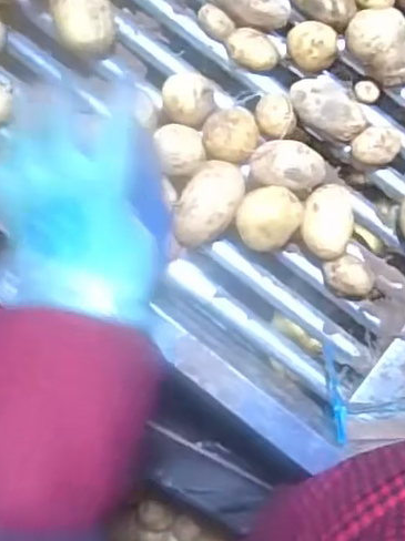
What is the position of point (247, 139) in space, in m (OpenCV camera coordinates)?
(0.033, -0.096, 0.479)

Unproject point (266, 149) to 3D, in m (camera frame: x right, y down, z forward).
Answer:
(0.047, -0.089, 0.482)

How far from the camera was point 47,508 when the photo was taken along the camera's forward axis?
0.338 metres

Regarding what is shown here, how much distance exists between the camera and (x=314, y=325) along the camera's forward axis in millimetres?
514

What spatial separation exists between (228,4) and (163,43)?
78 millimetres

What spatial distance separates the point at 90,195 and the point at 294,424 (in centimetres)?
21.4

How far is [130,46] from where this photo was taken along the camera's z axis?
0.519 meters

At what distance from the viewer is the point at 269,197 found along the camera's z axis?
0.474 meters

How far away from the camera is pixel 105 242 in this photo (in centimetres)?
37.3

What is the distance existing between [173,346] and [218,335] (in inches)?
2.08

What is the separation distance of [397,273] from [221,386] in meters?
0.160

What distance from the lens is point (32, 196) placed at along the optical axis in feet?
1.254

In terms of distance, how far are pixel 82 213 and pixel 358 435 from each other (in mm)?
274

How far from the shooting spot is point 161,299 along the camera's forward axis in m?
0.513

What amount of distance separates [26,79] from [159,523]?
52.2 cm

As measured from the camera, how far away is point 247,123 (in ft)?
1.568

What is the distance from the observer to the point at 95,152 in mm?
386

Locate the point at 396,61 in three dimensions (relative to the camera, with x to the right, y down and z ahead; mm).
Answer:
(139, -150, 457)
